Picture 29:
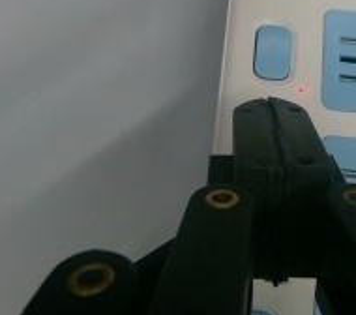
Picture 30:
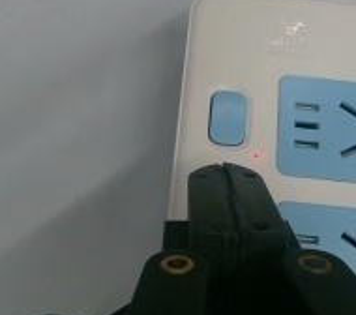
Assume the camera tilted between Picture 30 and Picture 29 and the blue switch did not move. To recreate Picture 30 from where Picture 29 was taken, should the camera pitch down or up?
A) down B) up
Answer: B) up
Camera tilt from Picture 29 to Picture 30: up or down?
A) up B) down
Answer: A) up
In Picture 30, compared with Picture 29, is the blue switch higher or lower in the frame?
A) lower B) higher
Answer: A) lower
